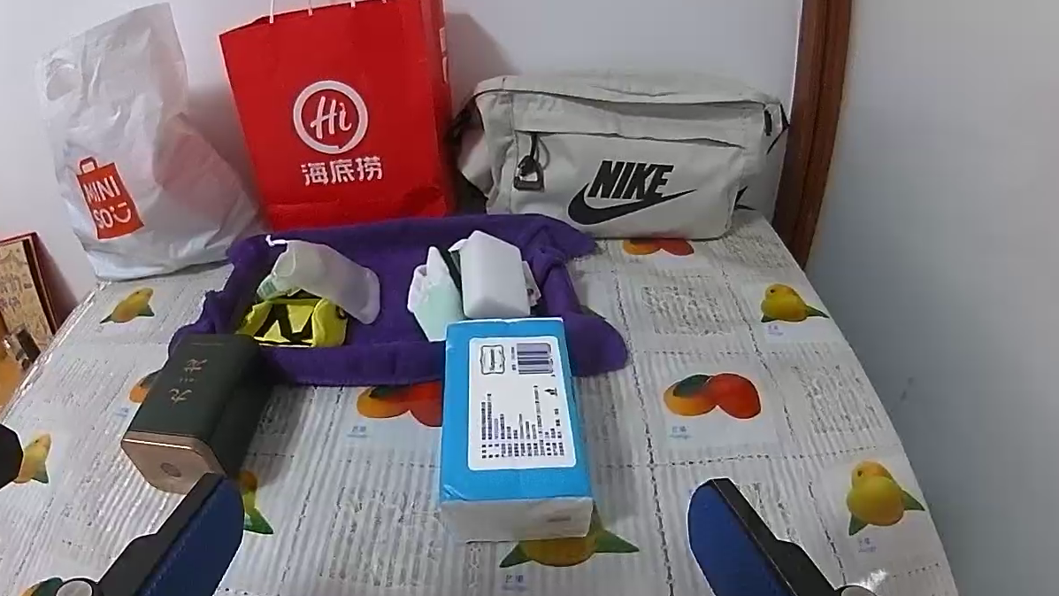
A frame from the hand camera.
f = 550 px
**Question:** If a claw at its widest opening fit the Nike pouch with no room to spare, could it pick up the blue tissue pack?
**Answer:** yes

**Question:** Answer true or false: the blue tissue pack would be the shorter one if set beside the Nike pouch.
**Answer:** true

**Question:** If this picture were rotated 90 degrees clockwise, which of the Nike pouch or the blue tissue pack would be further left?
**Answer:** the blue tissue pack

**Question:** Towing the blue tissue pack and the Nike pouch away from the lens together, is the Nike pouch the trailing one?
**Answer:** no

